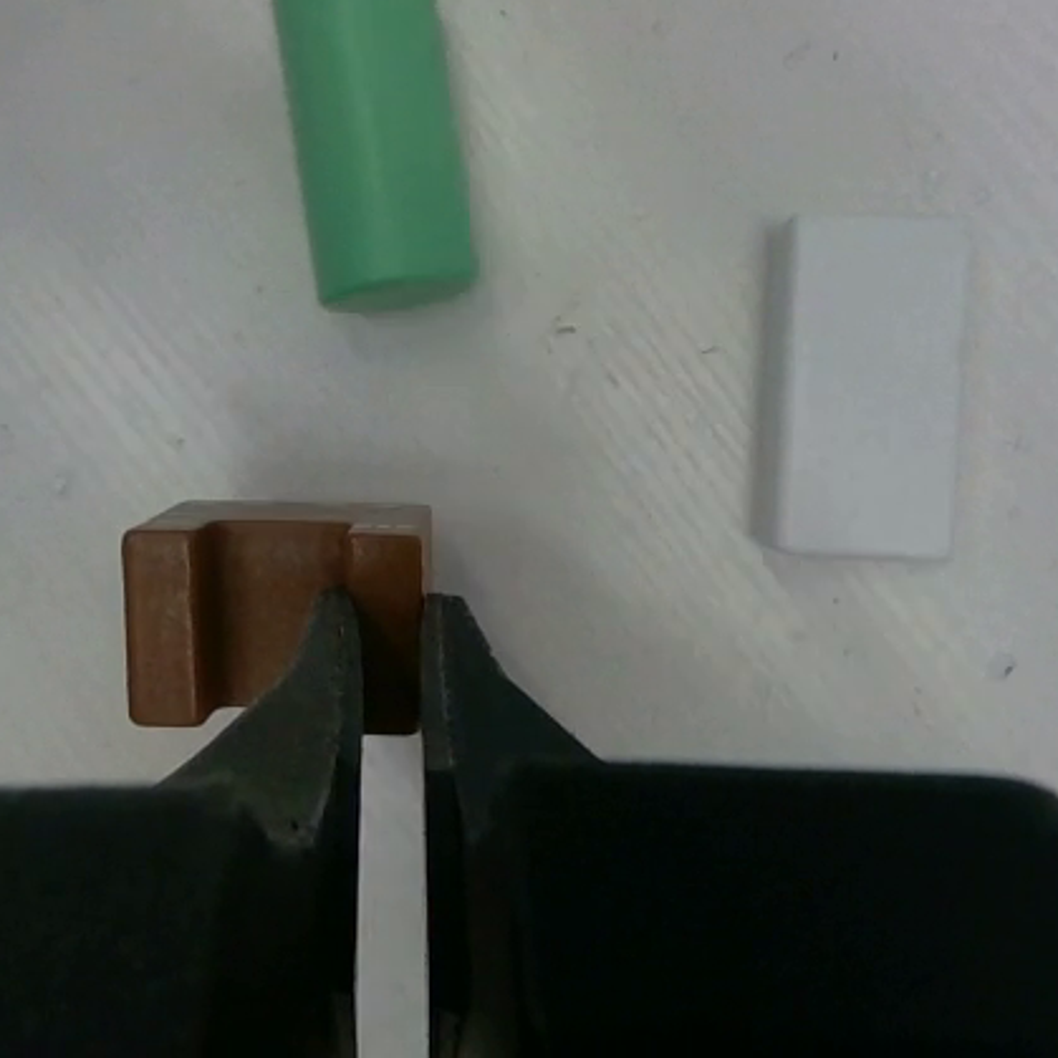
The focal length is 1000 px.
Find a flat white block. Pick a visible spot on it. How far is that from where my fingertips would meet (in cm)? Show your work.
Where the fingertips would meet: pixel (399, 590), depth ≈ 14.9 cm
Flat white block: pixel (872, 385), depth ≈ 17.0 cm
Ahead = object depth - fingertip depth = 17.0 - 14.9 = 2.1 cm
Right of the fingertips ≈ 8.1 cm
Down from the fingertips ≈ -3.3 cm
Straight-line distance = sqrt(ahead^2 + right^2 + down^2) = sqrt(2.1^2 + 8.1^2 + (-3.3)^2) = 9.0 cm
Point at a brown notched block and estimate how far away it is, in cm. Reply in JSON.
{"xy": [246, 607], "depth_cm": 15.1}
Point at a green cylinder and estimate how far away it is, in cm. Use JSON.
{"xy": [377, 122], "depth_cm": 17.1}
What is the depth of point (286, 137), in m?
0.196
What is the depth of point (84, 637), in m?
0.204
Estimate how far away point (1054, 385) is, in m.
0.177
